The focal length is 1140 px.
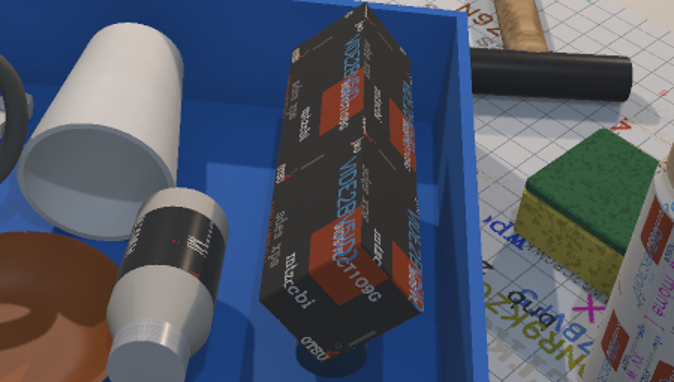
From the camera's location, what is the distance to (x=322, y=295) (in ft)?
1.308

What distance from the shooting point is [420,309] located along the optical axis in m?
0.401

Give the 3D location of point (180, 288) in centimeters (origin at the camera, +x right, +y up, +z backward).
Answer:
(-6.1, -3.8, -44.8)

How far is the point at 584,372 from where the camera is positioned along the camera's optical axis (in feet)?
1.644

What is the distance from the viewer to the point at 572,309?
1.786 ft

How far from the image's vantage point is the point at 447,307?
50.9 centimetres

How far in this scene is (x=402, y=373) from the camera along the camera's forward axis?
0.503m

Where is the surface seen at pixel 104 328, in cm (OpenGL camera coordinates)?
(-10.1, -6.0, -49.6)

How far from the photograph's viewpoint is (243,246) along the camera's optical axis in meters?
0.552

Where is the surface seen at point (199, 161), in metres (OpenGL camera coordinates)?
(-0.072, 0.016, -0.594)

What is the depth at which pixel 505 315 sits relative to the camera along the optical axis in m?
0.538

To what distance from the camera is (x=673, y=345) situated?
43.7 cm
